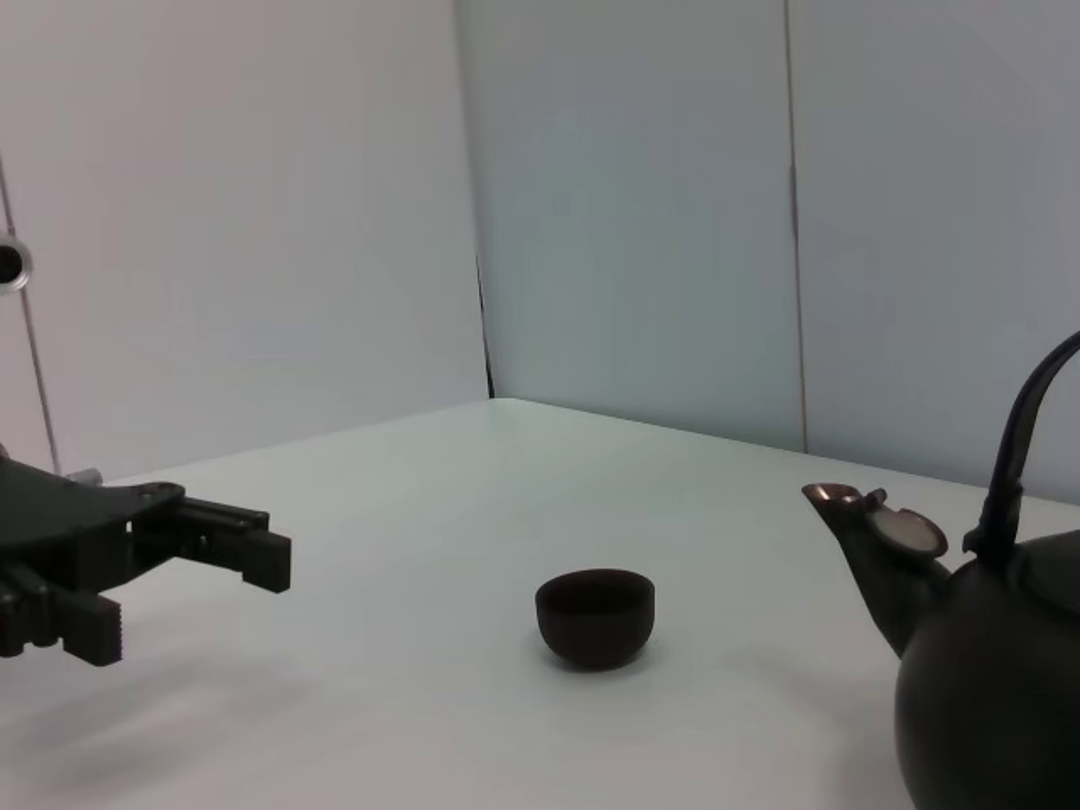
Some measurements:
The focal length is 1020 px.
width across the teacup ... 4.9 cm
